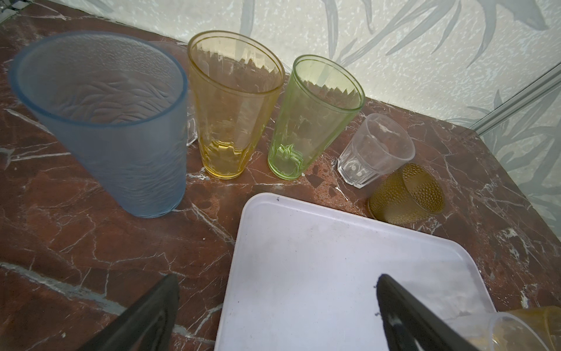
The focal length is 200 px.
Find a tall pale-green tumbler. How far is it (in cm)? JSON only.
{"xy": [310, 122], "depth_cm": 20.1}
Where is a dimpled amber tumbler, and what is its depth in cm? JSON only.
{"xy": [408, 199], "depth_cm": 25.2}
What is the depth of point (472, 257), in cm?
34.3
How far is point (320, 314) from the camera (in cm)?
21.5
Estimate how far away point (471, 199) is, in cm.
43.6
